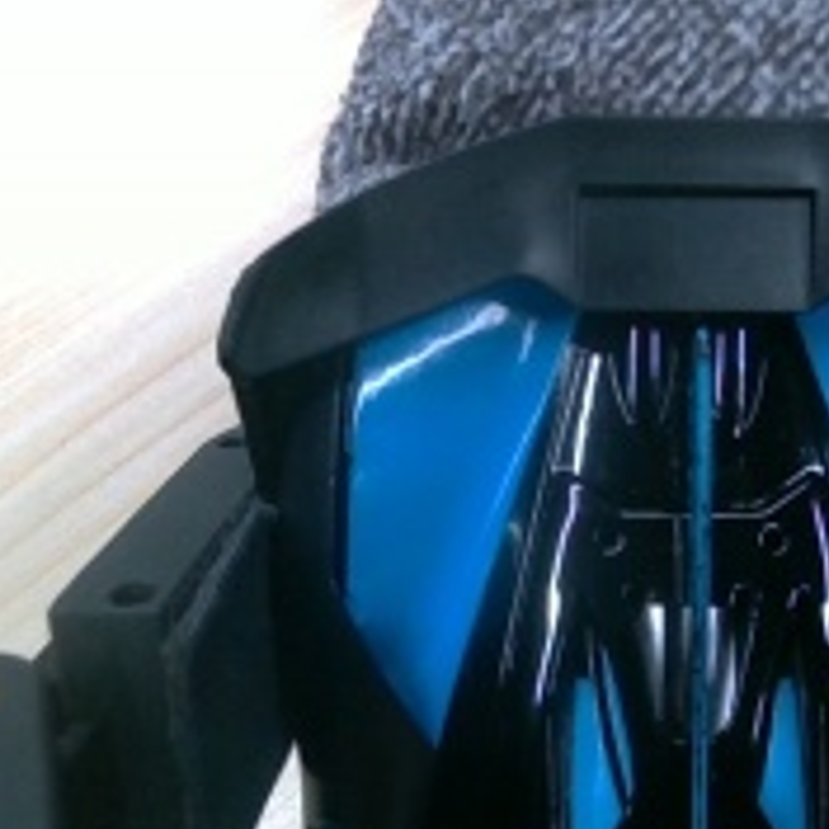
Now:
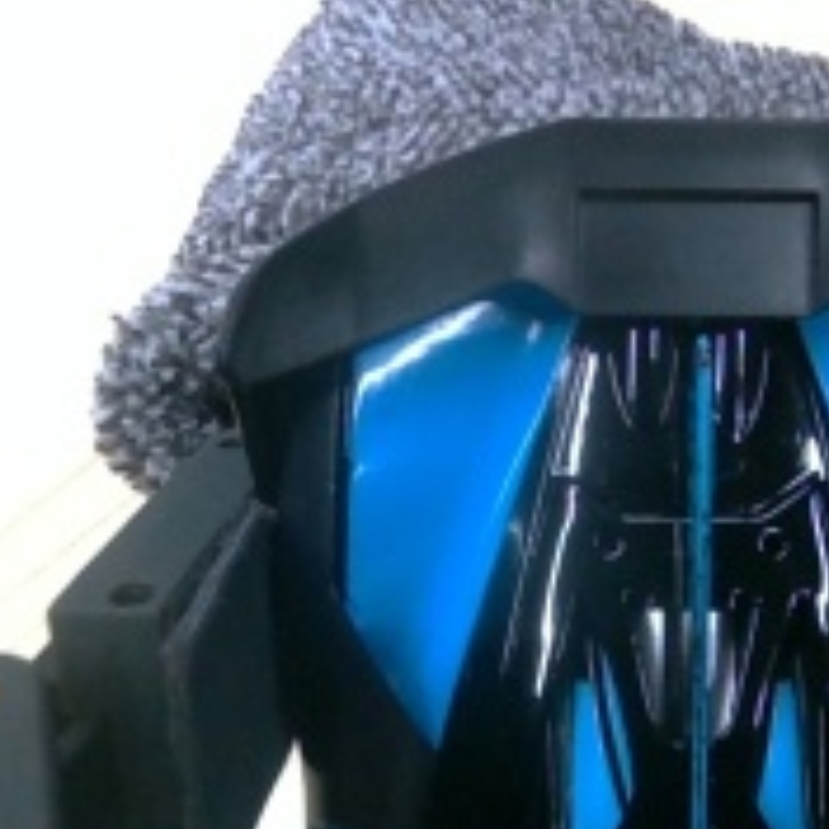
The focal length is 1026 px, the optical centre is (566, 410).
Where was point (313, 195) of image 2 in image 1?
[419, 74]
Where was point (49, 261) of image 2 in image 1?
[101, 198]
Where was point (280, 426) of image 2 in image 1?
on the gripper
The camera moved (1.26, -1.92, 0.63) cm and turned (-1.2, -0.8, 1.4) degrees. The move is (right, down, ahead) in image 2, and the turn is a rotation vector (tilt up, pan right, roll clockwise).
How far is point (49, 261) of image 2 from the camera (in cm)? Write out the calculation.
In image 1: (101, 198)
Lens distortion: small
Without the rotation = (101, 198) rotated by (1.2, 0.8, -1.4) degrees = (111, 188)
Disparity in y = 188 − 261 = -73 px
Pixels from centre = 188 − 410 = -222 px
Depth = (focal length × move down − pixels from centre × move ahead) ÷ disparity = (1026 × (-1.92) − (-222) × 0.63) ÷ (-73) = (-1969.92 − (-139.86)) ÷ (-73) = -1830.06 ÷ (-73) = 25.1 cm
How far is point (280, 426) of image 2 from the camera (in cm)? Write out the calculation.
In image 1: it moves with the camera, so can't triangulate
Estimated depth ≈ 7.9 cm
